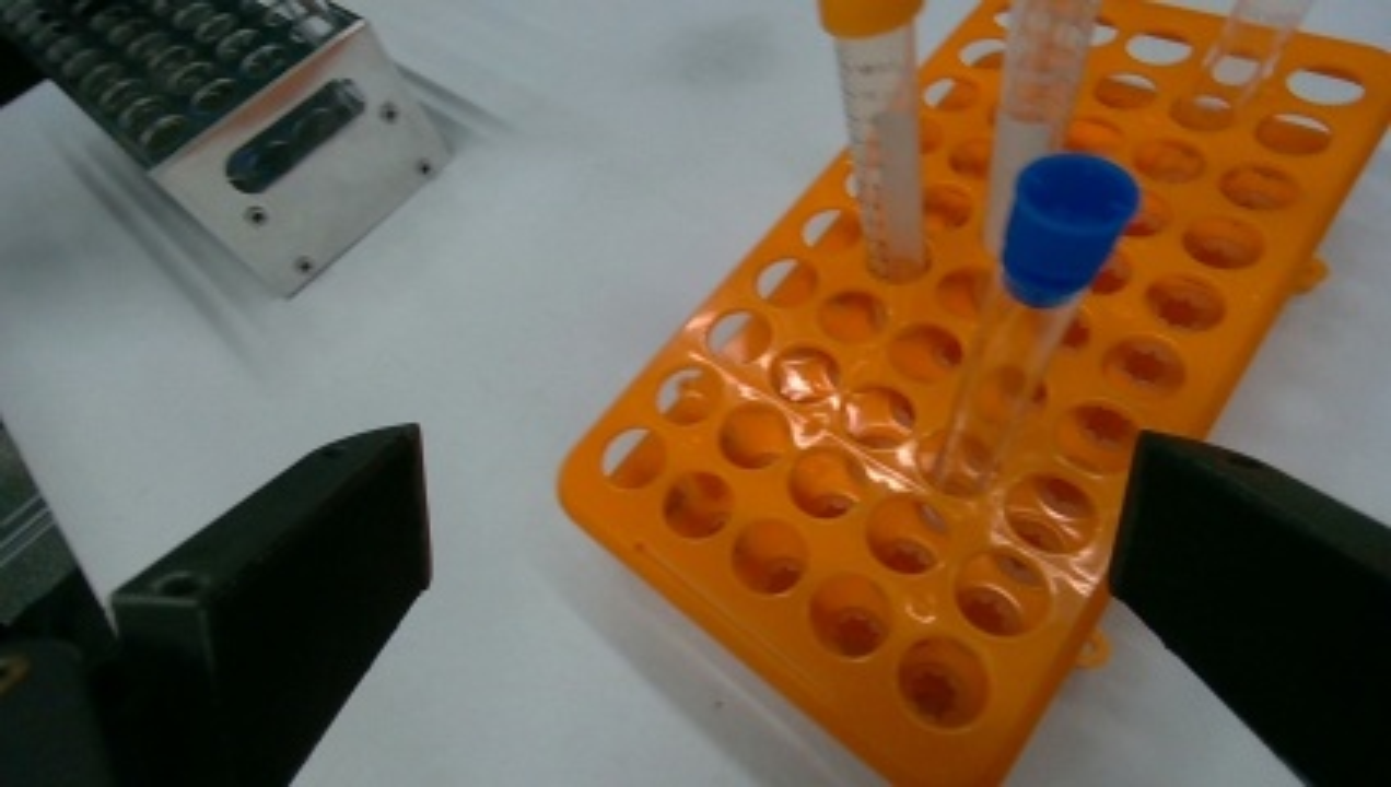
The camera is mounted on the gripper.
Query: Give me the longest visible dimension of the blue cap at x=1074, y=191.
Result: 0.022 meters
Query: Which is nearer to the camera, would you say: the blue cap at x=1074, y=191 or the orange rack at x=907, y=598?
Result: the blue cap
